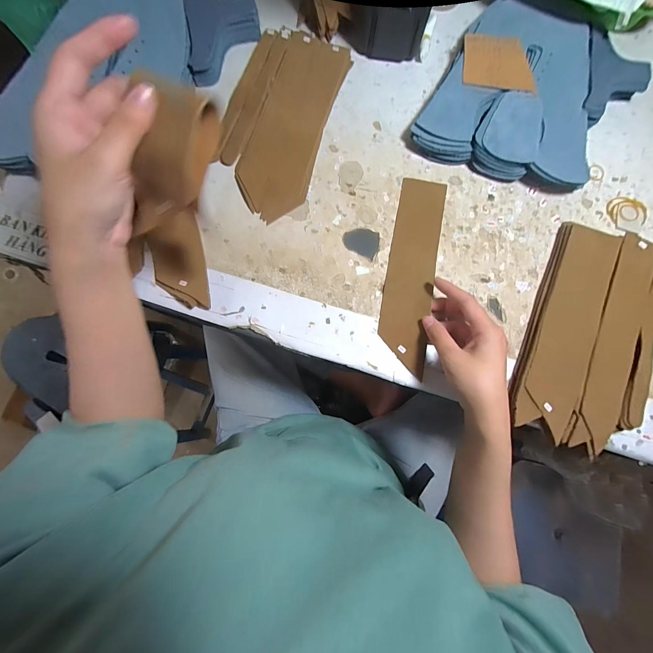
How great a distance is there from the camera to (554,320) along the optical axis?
1.080 feet

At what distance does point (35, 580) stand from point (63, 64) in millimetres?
272

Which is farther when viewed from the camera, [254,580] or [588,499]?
[588,499]

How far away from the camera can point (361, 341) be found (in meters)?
0.343

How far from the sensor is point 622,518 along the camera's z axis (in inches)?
22.94

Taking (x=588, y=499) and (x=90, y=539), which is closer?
(x=90, y=539)

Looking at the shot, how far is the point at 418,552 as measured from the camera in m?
0.198

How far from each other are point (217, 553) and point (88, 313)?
19.3 cm

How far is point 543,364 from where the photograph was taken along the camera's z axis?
323mm

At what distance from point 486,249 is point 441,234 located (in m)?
0.056

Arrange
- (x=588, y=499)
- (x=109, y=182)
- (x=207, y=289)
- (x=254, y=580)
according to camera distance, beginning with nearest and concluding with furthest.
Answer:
(x=254, y=580) → (x=109, y=182) → (x=207, y=289) → (x=588, y=499)

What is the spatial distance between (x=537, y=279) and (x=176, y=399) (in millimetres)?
1199

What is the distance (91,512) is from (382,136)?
455 mm

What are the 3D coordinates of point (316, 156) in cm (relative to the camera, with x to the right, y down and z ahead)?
(-1.3, -20.8, 37.6)

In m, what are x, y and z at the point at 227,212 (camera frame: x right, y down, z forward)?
(-0.117, -0.134, 0.364)

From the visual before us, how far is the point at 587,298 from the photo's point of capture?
33.4 centimetres

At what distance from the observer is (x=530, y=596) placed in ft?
0.915

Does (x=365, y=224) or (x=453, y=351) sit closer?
(x=453, y=351)

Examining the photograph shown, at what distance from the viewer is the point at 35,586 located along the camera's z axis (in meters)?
0.138

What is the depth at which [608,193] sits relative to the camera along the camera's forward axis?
382 millimetres

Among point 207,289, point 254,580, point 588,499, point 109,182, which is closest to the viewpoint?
point 254,580

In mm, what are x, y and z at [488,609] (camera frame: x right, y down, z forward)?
(98, 171, 186)

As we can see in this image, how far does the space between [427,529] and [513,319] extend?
249 millimetres
